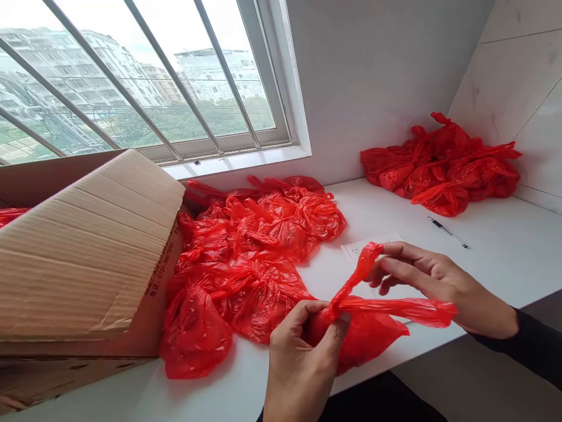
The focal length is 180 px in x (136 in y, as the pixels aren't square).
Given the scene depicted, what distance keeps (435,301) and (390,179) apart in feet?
1.63

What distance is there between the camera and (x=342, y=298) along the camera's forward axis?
19.2 cm

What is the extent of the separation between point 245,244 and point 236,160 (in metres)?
0.43

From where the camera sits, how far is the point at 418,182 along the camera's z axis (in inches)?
18.08

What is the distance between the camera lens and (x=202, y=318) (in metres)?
0.33

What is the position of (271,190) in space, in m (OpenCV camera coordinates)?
(-0.027, -0.090, 0.629)

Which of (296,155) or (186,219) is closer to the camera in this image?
(186,219)

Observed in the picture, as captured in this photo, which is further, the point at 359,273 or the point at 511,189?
the point at 511,189

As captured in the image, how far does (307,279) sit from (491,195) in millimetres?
620

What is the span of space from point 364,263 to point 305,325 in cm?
13.3

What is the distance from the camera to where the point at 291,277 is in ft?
1.23

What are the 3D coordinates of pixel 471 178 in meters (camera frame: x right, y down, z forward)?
(0.527, -0.120, 0.413)

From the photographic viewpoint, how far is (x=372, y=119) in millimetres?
586

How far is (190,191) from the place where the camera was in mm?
607

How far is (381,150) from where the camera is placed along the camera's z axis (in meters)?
0.58

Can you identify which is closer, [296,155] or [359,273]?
[359,273]

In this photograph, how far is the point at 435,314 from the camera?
11.5 centimetres

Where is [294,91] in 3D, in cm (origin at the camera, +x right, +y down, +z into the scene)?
(3.9, -43.7, 51.1)

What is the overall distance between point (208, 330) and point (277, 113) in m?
0.78

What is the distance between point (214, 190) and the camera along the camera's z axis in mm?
620

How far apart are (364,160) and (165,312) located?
71.0 cm
